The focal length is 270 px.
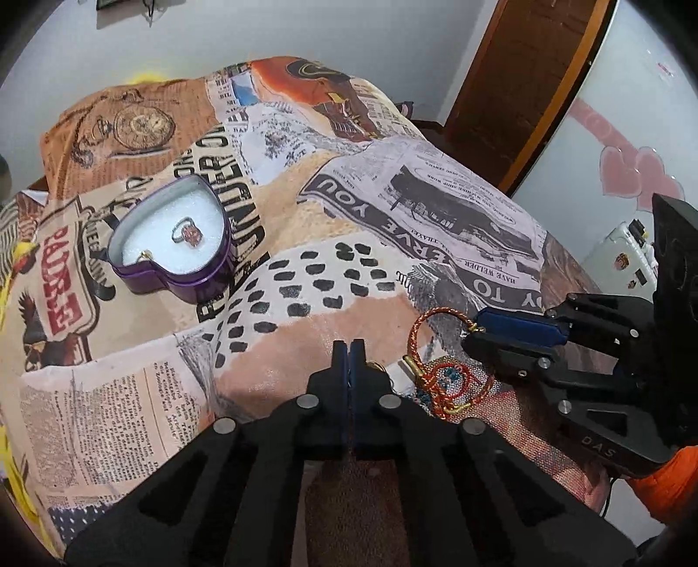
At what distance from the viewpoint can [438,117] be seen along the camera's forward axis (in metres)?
1.846

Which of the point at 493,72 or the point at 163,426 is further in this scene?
the point at 493,72

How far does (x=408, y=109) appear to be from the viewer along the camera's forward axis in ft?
4.340

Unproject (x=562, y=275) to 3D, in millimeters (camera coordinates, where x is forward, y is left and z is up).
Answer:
(216, -222, 6)

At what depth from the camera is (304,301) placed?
0.452 ft

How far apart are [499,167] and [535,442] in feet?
6.458

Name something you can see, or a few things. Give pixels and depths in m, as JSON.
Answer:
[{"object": "purple heart box", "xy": [175, 244], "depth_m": 0.154}]

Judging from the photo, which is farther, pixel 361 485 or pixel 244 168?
pixel 244 168

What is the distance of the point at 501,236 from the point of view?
0.241 metres

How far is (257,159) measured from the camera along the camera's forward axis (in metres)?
0.249

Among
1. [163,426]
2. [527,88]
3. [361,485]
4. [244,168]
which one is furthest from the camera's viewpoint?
[527,88]

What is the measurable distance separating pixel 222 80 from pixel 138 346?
0.673m

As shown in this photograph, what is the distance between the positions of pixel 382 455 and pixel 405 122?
0.579m

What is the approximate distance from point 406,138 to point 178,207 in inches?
12.60

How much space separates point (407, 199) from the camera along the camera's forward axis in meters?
0.241

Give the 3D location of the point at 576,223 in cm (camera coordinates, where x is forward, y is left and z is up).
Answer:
(78.1, -92.0, 23.2)

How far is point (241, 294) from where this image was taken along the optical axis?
0.148 meters

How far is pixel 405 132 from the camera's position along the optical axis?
17.69 inches
